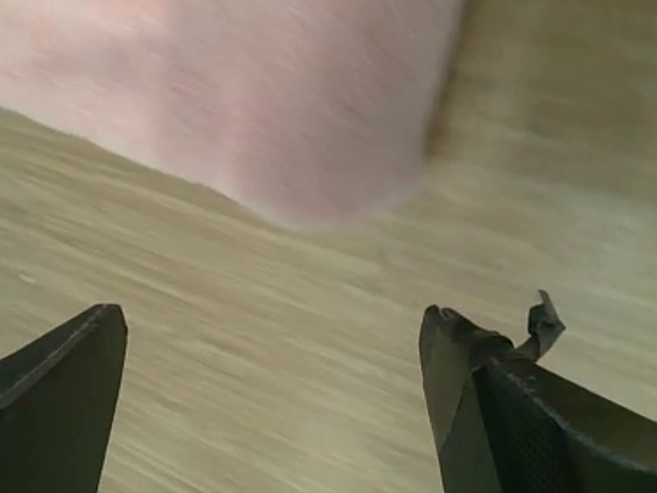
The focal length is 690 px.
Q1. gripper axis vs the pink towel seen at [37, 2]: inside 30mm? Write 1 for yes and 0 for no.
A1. 0

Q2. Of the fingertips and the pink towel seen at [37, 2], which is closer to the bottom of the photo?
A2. The fingertips are nearer the bottom of the photo than the pink towel seen at [37, 2].

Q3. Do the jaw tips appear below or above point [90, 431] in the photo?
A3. In the photo, the jaw tips are above point [90, 431].

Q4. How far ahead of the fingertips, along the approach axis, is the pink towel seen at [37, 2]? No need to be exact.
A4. The approach depth from the fingertips to the pink towel seen at [37, 2] is about 12cm.

